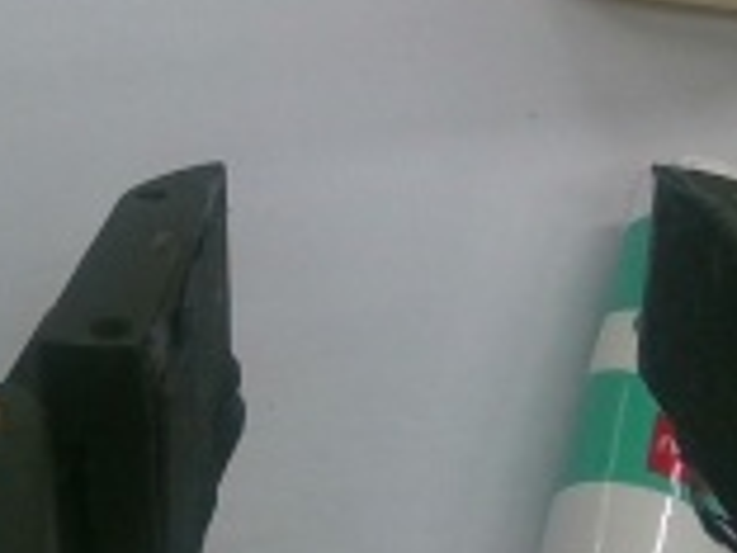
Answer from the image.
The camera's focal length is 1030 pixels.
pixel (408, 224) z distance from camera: 8in
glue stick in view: yes
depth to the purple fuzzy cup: not found
